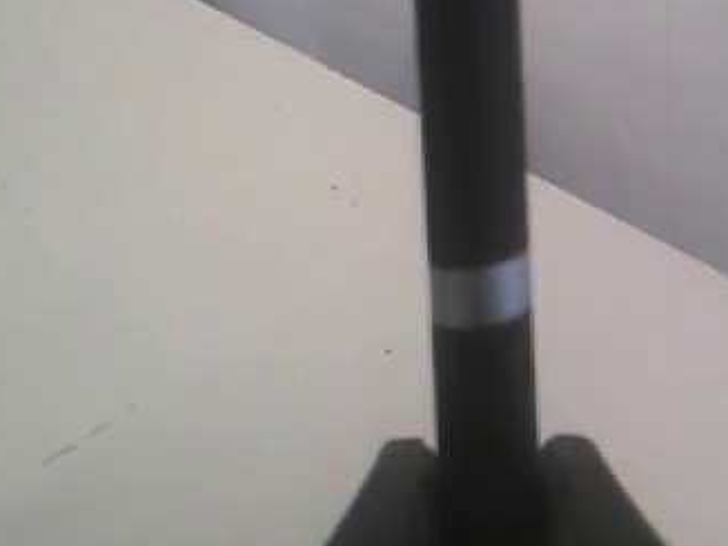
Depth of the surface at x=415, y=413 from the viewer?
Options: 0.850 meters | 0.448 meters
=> 0.448 meters
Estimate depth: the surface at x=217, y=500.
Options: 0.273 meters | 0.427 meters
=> 0.427 meters
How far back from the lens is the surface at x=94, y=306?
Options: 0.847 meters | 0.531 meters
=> 0.531 meters
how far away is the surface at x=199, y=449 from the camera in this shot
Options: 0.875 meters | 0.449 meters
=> 0.449 meters
